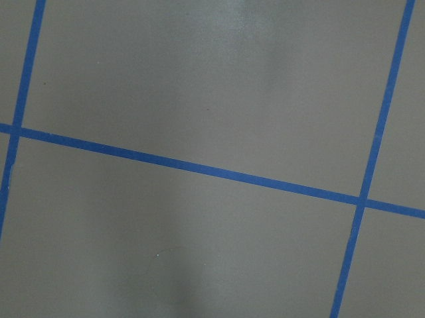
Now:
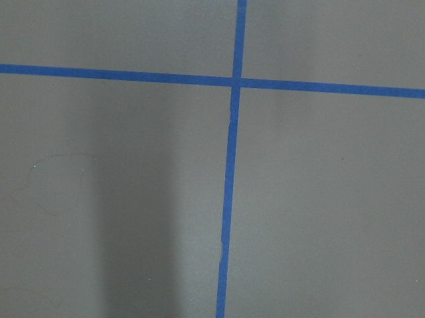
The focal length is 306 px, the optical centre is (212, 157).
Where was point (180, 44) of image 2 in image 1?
[317, 160]
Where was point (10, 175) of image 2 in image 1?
[131, 261]
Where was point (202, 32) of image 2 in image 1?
[339, 152]
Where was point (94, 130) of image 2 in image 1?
[221, 228]
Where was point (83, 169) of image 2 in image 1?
[204, 264]
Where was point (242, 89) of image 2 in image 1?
[365, 208]
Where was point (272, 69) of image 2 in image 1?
[396, 195]
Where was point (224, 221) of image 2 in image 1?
out of view
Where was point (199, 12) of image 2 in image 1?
[339, 134]
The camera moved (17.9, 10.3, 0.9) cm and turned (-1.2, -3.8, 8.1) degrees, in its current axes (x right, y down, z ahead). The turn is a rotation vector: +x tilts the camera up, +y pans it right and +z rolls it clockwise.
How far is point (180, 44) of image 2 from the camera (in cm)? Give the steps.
Same point in image 1: (317, 160)
Lens distortion: small
Corrected for the turn = (317, 160) rotated by (1.2, 3.8, -8.1) degrees = (339, 137)
Disparity in x = 339 - 180 = 159 px
Pixels from centre = 339 - 212 = 127 px
Depth = (focal length * move right - pixels from centre * move ahead) / disparity = (306 * 17.9 - 127 * 0.9) / 159 = (5477.4 - 114.3) / 159 = 5363.1 / 159 = 33.7 cm
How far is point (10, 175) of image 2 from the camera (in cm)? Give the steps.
Same point in image 1: (131, 261)
Lens distortion: small
Corrected for the turn = (131, 261) rotated by (1.2, 3.8, -8.1) degrees = (167, 261)
Disparity in x = 167 - 10 = 157 px
Pixels from centre = 167 - 212 = -45 px
Depth = (focal length * move right - pixels from centre * move ahead) / disparity = (306 * 17.9 - (-45) * 0.9) / 157 = (5477.4 - (-40.5)) / 157 = 5517.9 / 157 = 35.1 cm
